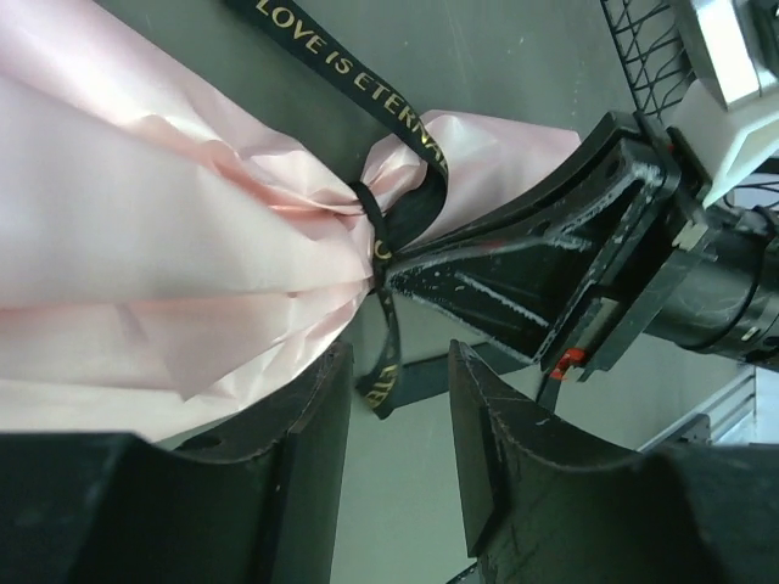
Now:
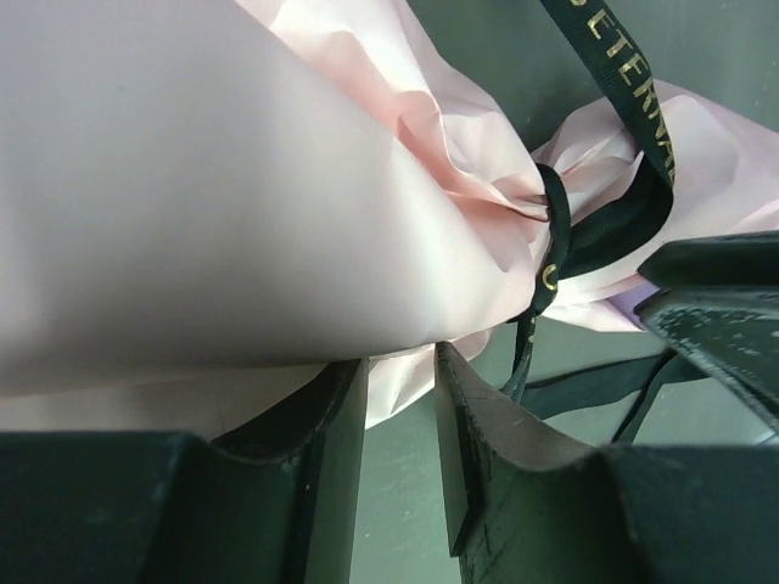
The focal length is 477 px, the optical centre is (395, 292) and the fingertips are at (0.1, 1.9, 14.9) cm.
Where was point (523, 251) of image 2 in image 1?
[346, 236]
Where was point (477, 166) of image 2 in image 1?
[291, 185]
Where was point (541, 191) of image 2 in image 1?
[354, 197]
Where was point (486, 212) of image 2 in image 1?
[310, 215]
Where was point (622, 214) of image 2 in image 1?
[419, 197]
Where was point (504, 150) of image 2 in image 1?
[310, 173]
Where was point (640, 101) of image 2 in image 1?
[404, 122]
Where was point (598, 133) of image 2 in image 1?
[390, 152]
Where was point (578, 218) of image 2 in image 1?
[387, 209]
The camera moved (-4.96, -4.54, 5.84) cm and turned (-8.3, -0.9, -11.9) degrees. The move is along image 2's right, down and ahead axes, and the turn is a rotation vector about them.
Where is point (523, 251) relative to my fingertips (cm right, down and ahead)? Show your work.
In image 1: (346, 236)
Lens distortion: small
Without the rotation = (346, 236) rotated by (8.3, 0.9, 11.9) degrees = (372, 156)
Parallax in x = 372 - 523 = -151 px
Pixels from centre = 372 - 395 = -23 px
Depth = (focal length · move right - pixels from centre · move ahead) / parallax = (477 · (-4.96) - (-23) · 5.84) / (-151) = (-2365.92 - (-134.32)) / (-151) = -2231.6 / (-151) = 14.8 cm
Right of the camera = (x - centre x) · depth / focal length = (523 - 395) · 14.8 / 477 = 4.0 cm
Down from the camera = (y - centre y) · depth / focal length = (251 - 292) · 14.8 / 477 = -1.3 cm
Offset = (right, down, depth) - fingertips = (4.0, -1.3, 14.8) - (0.1, 1.9, 14.9) = (3.9, -3.2, -0.1) cm
Between the fingers? no
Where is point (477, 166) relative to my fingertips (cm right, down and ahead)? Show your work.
In image 1: (291, 185)
Lens distortion: small
Without the rotation = (291, 185) rotated by (8.3, 0.9, 11.9) degrees = (327, 91)
Parallax in x = 327 - 477 = -150 px
Pixels from centre = 327 - 395 = -68 px
Depth = (focal length · move right - pixels from centre · move ahead) / parallax = (477 · (-4.96) - (-68) · 5.84) / (-150) = (-2365.92 - (-397.12)) / (-150) = -1968.8 / (-150) = 13.1 cm
Right of the camera = (x - centre x) · depth / focal length = (477 - 395) · 13.1 / 477 = 2.3 cm
Down from the camera = (y - centre y) · depth / focal length = (166 - 292) · 13.1 / 477 = -3.5 cm
Offset = (right, down, depth) - fingertips = (2.3, -3.5, 13.1) - (0.1, 1.9, 14.9) = (2.2, -5.4, -1.8) cm
Between the fingers? no
